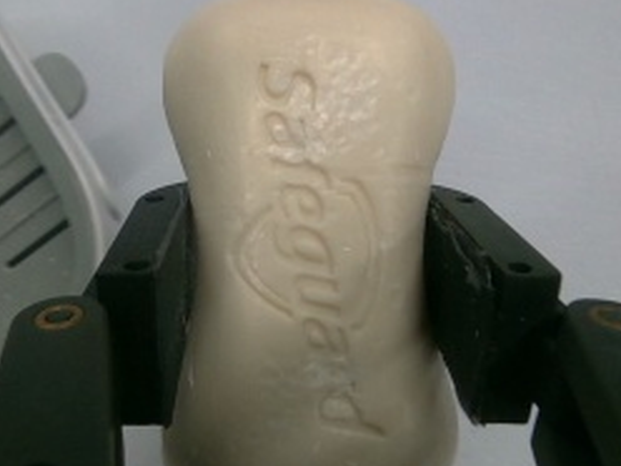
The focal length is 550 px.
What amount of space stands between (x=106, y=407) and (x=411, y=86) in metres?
0.069

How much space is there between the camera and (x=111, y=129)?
0.187 m

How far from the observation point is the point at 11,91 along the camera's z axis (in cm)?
13.2

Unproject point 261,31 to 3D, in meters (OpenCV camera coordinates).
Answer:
(-0.008, -0.033, 0.090)

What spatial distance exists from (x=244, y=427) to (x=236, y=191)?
0.040m

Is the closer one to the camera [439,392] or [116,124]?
[439,392]

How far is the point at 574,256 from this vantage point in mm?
202

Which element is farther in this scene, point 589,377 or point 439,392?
point 439,392

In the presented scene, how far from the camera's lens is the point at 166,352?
3.19 inches

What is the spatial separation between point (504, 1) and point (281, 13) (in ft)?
0.506

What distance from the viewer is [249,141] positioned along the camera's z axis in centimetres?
9.1

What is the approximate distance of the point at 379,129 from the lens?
9.2 centimetres

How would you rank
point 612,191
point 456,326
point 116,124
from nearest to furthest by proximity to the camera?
1. point 456,326
2. point 116,124
3. point 612,191

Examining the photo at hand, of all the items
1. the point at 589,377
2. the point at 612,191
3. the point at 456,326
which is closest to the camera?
the point at 589,377

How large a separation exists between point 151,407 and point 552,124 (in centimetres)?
18.4

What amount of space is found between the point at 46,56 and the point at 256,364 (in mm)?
106

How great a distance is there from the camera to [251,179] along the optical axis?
0.298 feet

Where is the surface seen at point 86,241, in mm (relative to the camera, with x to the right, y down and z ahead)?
(-55, 2, 130)

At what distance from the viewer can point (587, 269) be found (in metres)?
0.202

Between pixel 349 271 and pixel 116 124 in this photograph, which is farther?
pixel 116 124

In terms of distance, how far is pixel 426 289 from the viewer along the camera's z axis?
10.1 centimetres

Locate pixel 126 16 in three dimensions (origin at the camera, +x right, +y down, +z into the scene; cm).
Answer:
(-6.7, -7.9, 19.4)

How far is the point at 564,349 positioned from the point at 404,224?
0.032 meters
